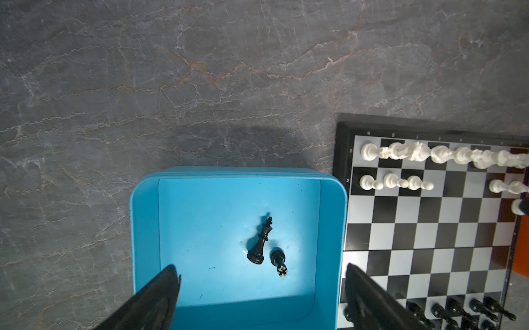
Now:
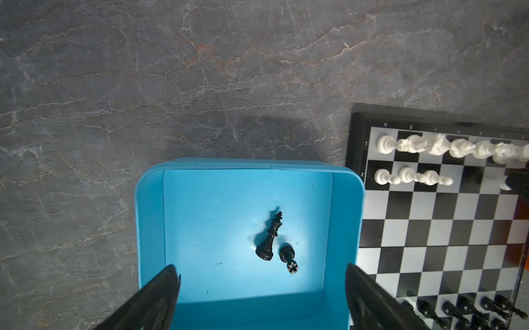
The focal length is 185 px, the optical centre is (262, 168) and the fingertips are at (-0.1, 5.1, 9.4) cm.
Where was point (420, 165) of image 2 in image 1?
[403, 171]
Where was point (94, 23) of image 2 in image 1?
[94, 44]
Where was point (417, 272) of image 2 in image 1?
[405, 275]
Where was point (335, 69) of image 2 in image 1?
[321, 82]
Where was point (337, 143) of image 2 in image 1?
[324, 151]
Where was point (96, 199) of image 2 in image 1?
[94, 206]
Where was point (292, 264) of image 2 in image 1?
[282, 268]
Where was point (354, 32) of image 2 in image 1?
[337, 48]
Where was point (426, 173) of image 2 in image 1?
[409, 179]
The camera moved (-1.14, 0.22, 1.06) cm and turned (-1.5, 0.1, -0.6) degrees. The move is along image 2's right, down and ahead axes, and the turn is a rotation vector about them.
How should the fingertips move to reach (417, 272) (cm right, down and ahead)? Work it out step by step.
Same point in image 1: (405, 275)
Lens distortion: small
Without the rotation = (405, 275) rotated by (1.5, -0.1, 0.6) degrees = (401, 270)
Parallax in x = 401 - 417 = -16 px
Pixels from centre = 401 - 262 = 139 px
Depth = (focal length * move right - pixels from centre * move ahead) / parallax = (185 * (-1.14) - 139 * 1.06) / (-16) = (-210.9 - 147.34) / (-16) = -358.24 / (-16) = 22.4 cm
Right of the camera ≈ 18.8 cm
Down from the camera ≈ 11.9 cm
From the fingertips = (right, down, depth) - fingertips = (18.8, 11.9, 22.4) - (-0.1, 5.1, 9.4) = (18.9, 6.8, 13.0) cm
Between the fingers? no
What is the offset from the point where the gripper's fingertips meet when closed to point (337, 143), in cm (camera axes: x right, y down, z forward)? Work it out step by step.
Same point in image 1: (324, 151)
Lens distortion: small
Without the rotation = (324, 151) rotated by (1.5, -0.1, 0.6) degrees = (324, 147)
Parallax in x = 324 - 337 = -13 px
Pixels from centre = 324 - 262 = 62 px
Depth = (focal length * move right - pixels from centre * move ahead) / parallax = (185 * (-1.14) - 62 * 1.06) / (-13) = (-210.9 - 65.72) / (-13) = -276.62 / (-13) = 21.3 cm
Right of the camera ≈ 8.7 cm
Down from the camera ≈ -2.6 cm
From the fingertips = (right, down, depth) - fingertips = (8.7, -2.6, 21.3) - (-0.1, 5.1, 9.4) = (8.8, -7.7, 11.9) cm
Between the fingers? no
